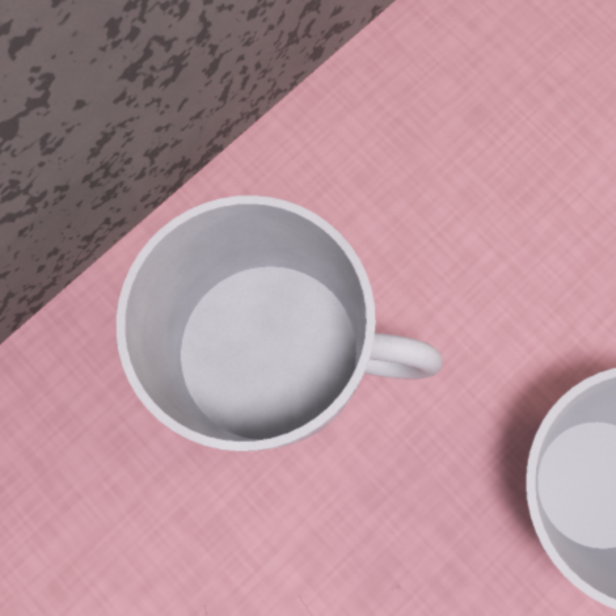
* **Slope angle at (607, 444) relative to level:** 0°
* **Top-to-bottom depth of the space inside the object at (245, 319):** 3.3 inches
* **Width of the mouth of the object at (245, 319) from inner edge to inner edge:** 3.3 inches
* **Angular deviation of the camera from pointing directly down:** 11°
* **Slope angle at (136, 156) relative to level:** 90°
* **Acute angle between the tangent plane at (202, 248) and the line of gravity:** 2°
